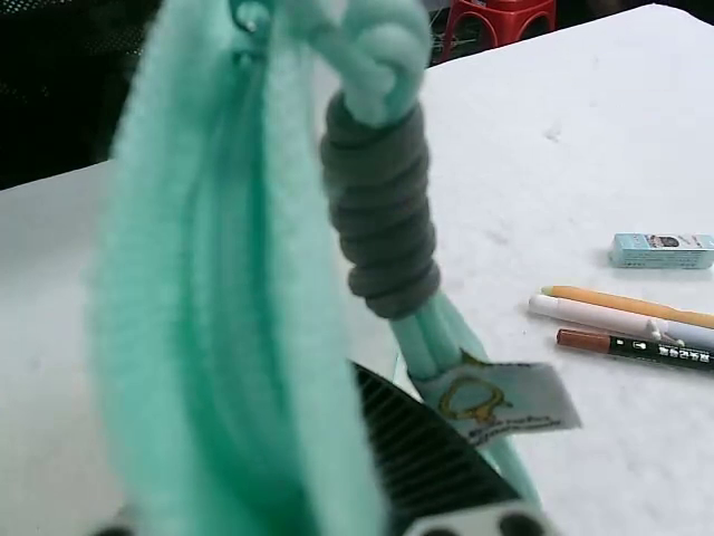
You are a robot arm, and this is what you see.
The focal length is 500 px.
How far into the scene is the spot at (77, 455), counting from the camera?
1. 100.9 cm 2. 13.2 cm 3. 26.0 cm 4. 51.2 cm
3
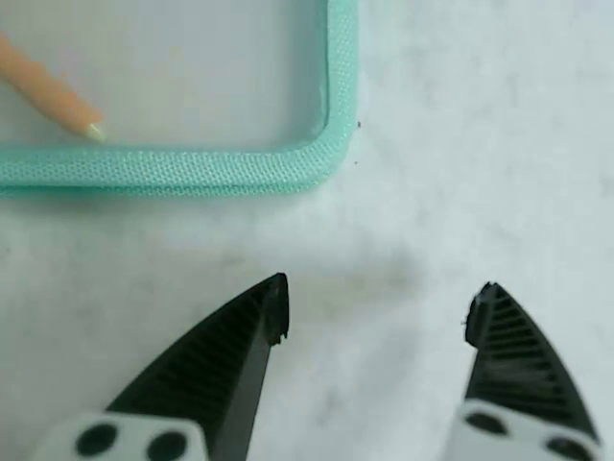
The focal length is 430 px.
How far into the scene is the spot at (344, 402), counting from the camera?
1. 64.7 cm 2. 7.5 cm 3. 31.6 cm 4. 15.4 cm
4
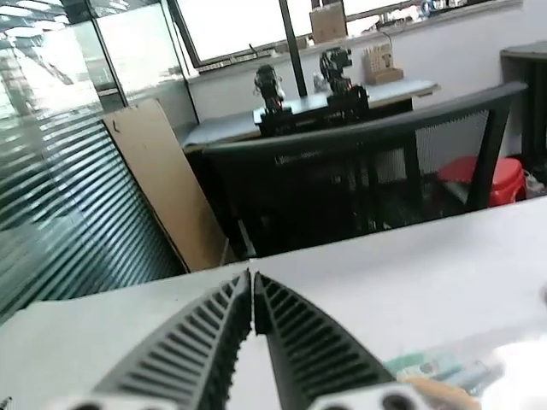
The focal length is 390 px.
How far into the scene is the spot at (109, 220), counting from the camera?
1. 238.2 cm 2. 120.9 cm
2
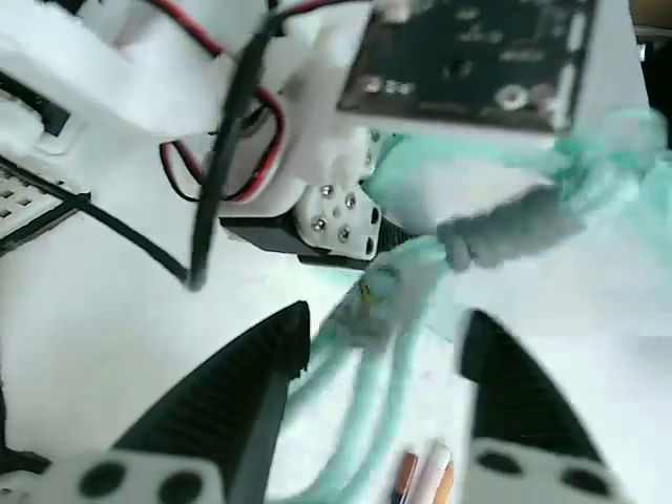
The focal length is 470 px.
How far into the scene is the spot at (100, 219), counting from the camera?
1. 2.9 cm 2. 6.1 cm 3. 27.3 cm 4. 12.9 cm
3
